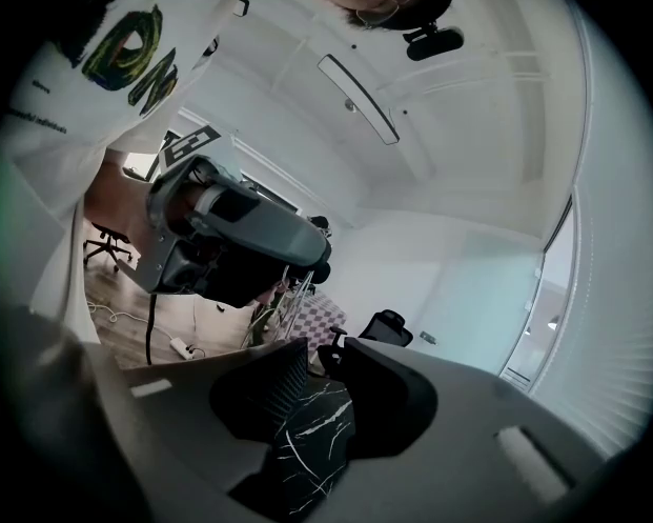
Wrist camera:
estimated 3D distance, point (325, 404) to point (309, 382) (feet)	0.4
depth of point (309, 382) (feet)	2.2
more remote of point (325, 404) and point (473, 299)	point (473, 299)
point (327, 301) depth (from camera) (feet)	6.9
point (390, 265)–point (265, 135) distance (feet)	10.5
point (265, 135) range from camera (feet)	7.9
